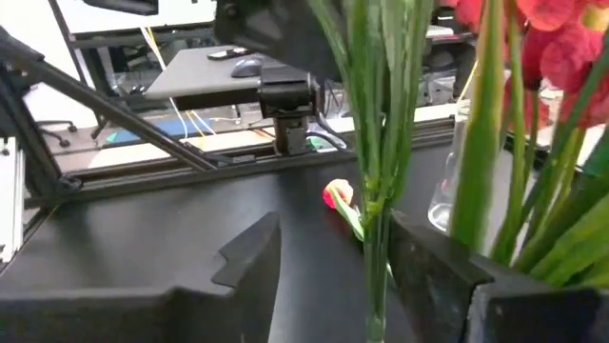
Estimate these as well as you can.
Give me the depth of the thin green stem located at (375, 206). Report lengths in centimetres. Tell me briefly. -> Approximately 10 cm.
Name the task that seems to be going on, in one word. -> Arranging
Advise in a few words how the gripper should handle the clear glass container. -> Grip it gently and keep it upright.
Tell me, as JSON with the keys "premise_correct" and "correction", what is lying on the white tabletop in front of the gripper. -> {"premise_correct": false, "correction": "The tabletop is black, not white; a flower with a green stem is lying on it."}
